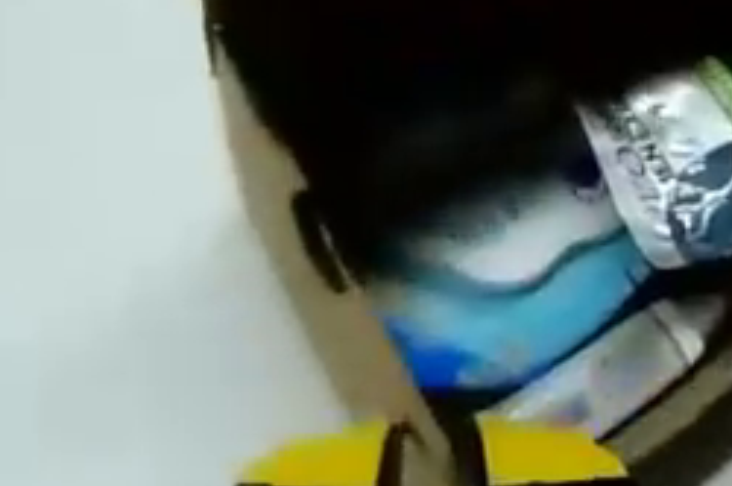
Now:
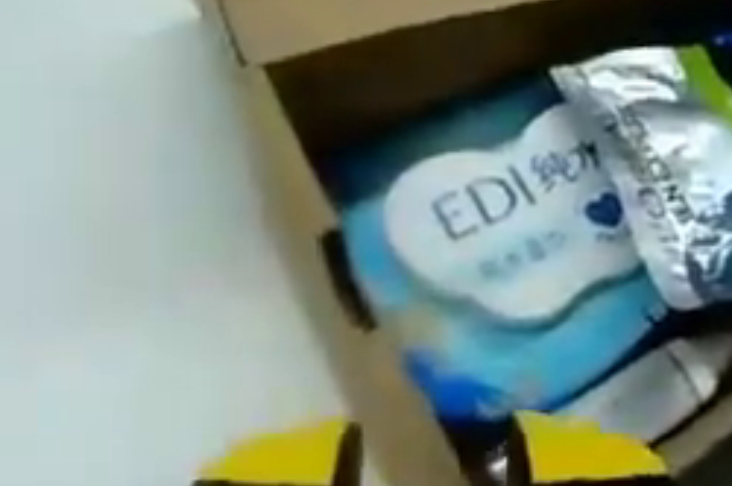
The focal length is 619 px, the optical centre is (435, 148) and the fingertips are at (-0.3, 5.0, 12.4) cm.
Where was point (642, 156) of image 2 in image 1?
[619, 115]
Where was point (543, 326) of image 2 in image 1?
[523, 289]
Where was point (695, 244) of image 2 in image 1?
[677, 203]
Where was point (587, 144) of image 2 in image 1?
[564, 106]
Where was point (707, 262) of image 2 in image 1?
[689, 220]
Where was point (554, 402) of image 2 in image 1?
[537, 369]
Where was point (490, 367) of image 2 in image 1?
[470, 333]
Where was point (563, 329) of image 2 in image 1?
[544, 292]
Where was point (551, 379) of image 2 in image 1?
[534, 343]
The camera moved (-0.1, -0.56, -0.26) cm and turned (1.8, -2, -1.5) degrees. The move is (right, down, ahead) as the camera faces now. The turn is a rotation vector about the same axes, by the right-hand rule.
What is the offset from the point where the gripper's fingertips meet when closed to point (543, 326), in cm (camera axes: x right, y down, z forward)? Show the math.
Same point in image 1: (523, 289)
Lens distortion: too large to triangulate
Estimated depth ≈ 20.5 cm
Right of the camera ≈ 3.7 cm
Down from the camera ≈ 6.1 cm
From the fingertips = (right, down, depth) - fingertips = (3.7, 6.1, 20.5) - (-0.3, 5.0, 12.4) = (4.0, 1.1, 8.1) cm
If I closed now, would that point be between the fingertips? no
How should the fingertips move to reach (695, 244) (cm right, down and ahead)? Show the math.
Same point in image 1: (677, 203)
Lens distortion: too large to triangulate
Estimated depth ≈ 19.3 cm
Right of the camera ≈ 8.7 cm
Down from the camera ≈ 3.2 cm
From the fingertips = (right, down, depth) - fingertips = (8.7, 3.2, 19.3) - (-0.3, 5.0, 12.4) = (9.0, -1.8, 6.9) cm
If I closed now, would that point be between the fingertips? no
